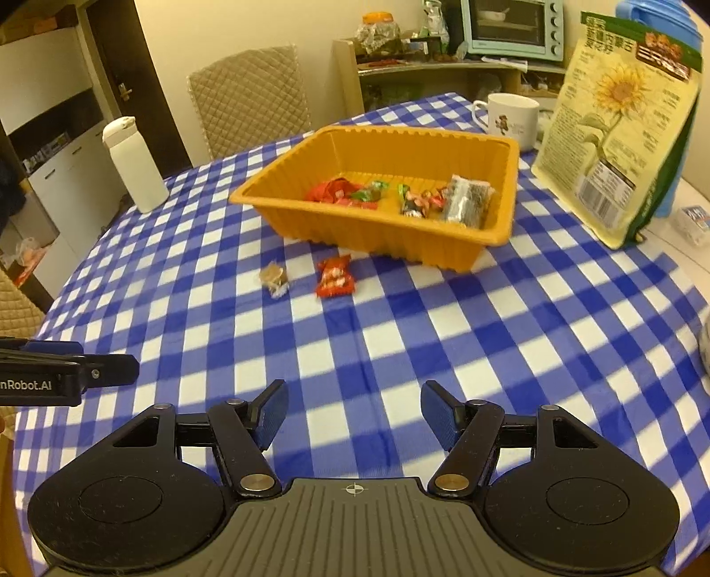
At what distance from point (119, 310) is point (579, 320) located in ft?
1.611

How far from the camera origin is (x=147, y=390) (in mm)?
256

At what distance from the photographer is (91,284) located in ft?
1.301

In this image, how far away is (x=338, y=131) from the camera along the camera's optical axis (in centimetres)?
41.9

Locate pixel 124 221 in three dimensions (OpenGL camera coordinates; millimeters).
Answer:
(-442, 164, -512)

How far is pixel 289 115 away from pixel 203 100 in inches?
13.69

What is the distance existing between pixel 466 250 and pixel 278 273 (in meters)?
0.173

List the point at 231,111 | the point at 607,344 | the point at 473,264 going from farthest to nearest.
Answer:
1. the point at 231,111
2. the point at 473,264
3. the point at 607,344

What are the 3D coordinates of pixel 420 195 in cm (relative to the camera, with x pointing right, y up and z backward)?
(7.0, 11.7, -33.2)

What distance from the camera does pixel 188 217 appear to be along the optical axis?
1.485ft

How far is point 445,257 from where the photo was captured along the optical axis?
0.278 m

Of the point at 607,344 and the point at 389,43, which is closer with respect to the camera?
the point at 607,344

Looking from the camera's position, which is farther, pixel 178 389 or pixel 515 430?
pixel 178 389

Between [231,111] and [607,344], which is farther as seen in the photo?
[231,111]

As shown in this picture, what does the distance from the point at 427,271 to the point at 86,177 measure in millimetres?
2829

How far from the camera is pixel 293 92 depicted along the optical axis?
1.041 meters

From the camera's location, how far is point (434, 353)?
0.790 ft

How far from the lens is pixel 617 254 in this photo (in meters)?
0.274

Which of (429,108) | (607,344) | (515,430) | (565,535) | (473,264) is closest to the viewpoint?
(565,535)

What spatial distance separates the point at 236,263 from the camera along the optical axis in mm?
350

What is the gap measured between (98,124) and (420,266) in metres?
3.186

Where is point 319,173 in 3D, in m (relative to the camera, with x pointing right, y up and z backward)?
(-0.047, 0.179, -0.420)

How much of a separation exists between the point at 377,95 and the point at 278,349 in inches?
52.09
